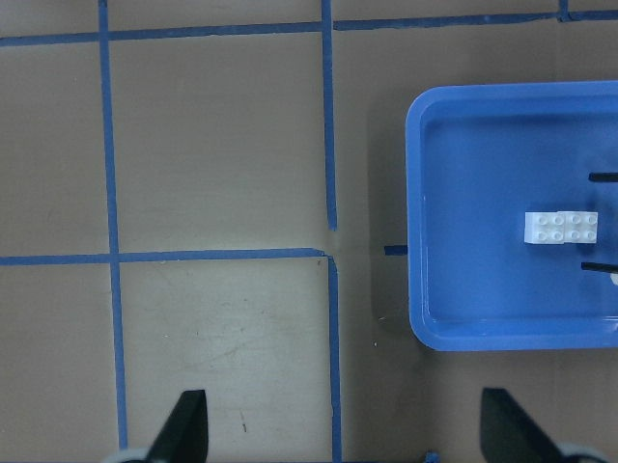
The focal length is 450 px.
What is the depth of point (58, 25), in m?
0.48
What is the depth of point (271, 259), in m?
0.49
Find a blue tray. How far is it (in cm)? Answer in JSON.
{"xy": [498, 151], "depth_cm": 47.2}
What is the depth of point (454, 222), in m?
0.48
